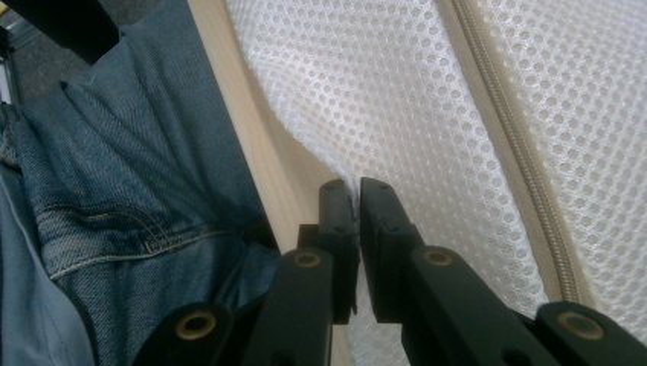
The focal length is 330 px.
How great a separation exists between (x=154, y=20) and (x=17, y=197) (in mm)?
150

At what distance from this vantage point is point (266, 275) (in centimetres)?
23.0

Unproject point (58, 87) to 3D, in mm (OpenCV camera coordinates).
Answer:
(-192, -69, 240)

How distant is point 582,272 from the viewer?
0.350 feet

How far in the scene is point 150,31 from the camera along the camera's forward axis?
9.49 inches

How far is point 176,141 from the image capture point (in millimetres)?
228

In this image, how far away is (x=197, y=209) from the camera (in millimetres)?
223

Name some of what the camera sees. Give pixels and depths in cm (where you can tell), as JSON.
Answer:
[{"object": "beige zipper", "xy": [511, 144], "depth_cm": 11.5}, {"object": "mesh bag", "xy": [397, 92]}]

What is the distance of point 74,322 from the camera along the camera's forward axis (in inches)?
6.33

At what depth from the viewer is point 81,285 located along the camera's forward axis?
168mm

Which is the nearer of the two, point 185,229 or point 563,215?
point 563,215

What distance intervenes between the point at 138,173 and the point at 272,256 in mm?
106

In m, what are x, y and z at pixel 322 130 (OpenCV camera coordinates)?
(0.000, -0.021, 0.133)

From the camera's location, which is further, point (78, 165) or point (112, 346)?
point (78, 165)

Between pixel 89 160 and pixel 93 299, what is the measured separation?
0.091 m

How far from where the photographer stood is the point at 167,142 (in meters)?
0.226

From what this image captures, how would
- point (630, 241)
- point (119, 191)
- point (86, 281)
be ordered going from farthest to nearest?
1. point (119, 191)
2. point (86, 281)
3. point (630, 241)

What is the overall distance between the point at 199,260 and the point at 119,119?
110 millimetres
